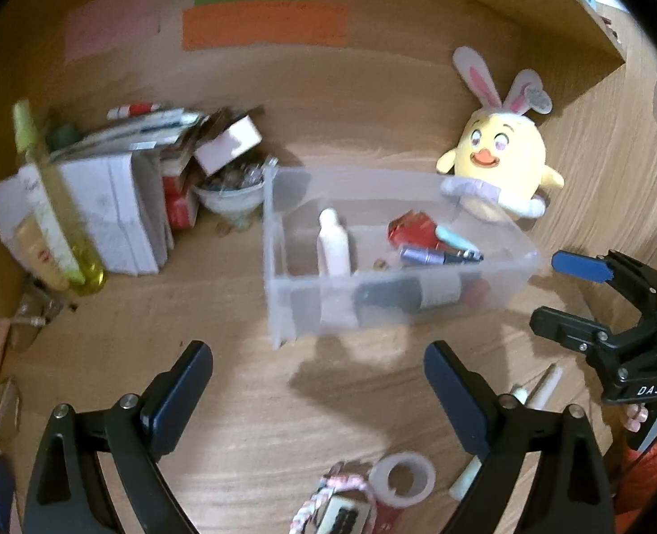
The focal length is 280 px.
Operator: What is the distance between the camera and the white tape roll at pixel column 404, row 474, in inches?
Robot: 5.7 in
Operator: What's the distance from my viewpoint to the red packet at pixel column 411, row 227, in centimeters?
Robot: 29.3 cm
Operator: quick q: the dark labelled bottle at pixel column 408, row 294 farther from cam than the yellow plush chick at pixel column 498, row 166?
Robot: no
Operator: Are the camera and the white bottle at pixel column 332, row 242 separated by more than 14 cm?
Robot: yes
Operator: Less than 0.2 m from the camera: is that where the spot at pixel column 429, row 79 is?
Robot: no
